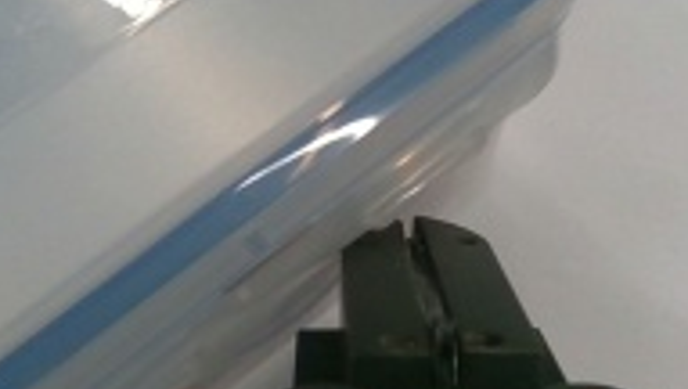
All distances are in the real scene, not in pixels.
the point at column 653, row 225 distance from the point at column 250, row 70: 0.086 metres
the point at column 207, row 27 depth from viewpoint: 0.170 metres
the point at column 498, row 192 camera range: 0.154 metres
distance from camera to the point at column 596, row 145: 0.157 metres
